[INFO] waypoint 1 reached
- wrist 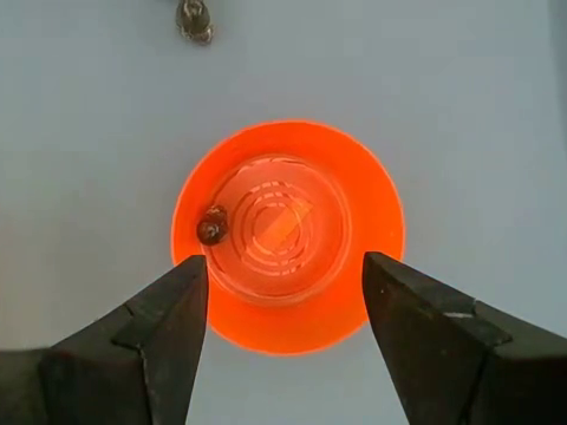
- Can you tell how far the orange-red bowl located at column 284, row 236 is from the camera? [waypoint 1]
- 23.3 centimetres
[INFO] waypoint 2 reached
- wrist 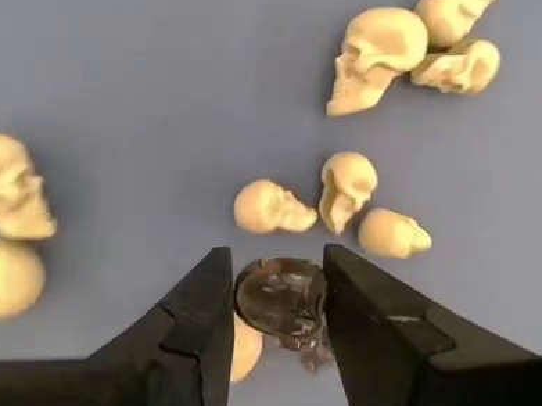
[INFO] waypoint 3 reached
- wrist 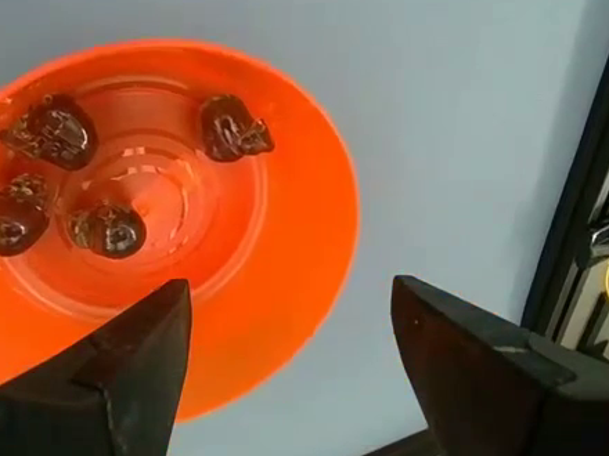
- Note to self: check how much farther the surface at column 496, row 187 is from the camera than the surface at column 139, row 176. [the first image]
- 4.4 centimetres
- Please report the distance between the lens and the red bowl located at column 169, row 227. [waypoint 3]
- 15.6 centimetres
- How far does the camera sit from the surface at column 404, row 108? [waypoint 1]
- 24.4 centimetres
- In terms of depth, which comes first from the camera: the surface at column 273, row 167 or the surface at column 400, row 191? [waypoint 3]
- The surface at column 273, row 167
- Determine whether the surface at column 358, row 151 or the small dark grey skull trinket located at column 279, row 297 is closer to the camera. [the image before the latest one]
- The small dark grey skull trinket located at column 279, row 297
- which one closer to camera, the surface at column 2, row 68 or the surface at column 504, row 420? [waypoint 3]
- The surface at column 504, row 420
